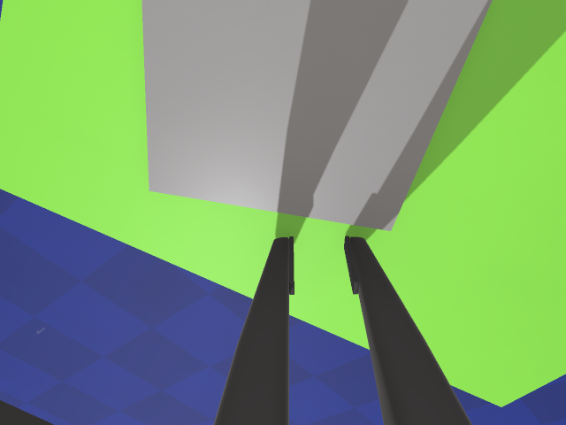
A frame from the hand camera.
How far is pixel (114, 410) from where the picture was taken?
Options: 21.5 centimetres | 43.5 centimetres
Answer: 21.5 centimetres
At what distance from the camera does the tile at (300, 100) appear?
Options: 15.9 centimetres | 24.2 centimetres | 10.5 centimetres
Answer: 10.5 centimetres
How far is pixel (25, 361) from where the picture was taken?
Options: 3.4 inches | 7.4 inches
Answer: 7.4 inches
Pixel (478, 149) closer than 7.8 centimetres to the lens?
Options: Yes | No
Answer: No
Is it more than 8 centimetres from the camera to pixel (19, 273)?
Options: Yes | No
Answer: Yes
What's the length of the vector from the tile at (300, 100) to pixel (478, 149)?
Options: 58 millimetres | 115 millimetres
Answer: 58 millimetres
